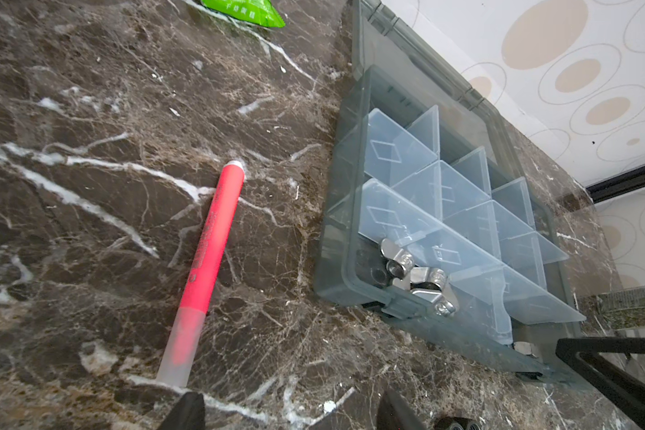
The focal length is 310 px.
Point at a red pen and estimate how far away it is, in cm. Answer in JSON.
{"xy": [176, 363], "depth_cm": 15.5}
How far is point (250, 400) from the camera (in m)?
0.177
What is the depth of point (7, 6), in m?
0.178
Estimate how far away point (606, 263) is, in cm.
57.6
